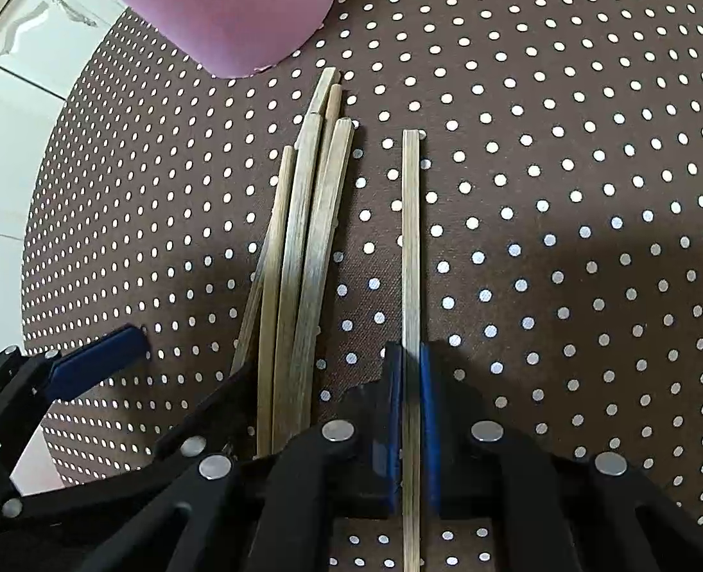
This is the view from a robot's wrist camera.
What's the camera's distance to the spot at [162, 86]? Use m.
0.163 m
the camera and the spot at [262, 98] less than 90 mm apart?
No
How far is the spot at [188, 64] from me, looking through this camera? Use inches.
6.2 in
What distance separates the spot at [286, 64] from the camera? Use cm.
13.5 cm
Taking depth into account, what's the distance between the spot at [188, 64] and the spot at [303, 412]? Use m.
0.162 m
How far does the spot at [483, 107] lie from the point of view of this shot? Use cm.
10.6 cm
